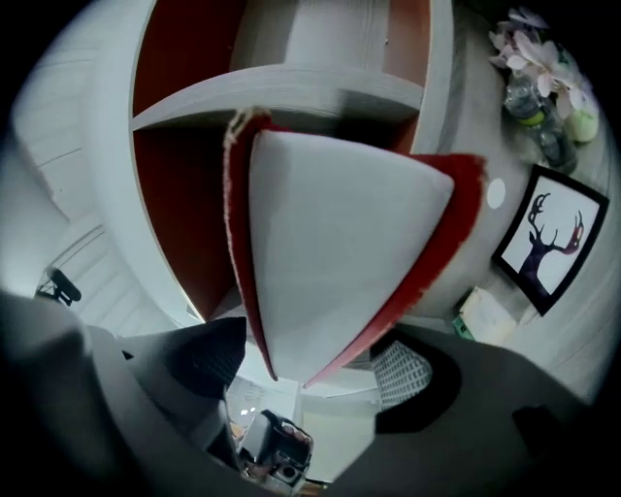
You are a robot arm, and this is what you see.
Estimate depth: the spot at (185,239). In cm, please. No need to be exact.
17 cm.

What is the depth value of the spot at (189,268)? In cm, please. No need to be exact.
18 cm.

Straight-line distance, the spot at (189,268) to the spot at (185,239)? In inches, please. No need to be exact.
2 in.

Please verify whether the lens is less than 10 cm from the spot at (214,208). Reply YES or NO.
NO.

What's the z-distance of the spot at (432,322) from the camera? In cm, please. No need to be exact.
26 cm.

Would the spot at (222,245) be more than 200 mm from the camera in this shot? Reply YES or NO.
YES.

